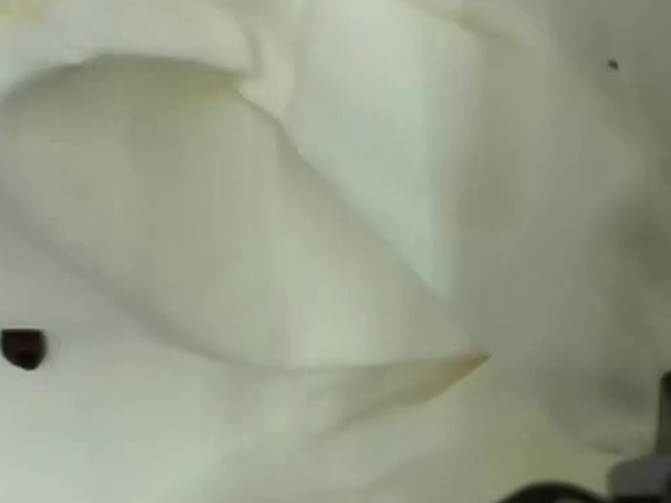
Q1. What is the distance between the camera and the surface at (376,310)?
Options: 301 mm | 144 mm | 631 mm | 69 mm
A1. 301 mm

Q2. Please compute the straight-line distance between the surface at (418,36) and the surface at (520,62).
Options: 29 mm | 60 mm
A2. 29 mm

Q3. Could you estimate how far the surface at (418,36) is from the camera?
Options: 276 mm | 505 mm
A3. 276 mm

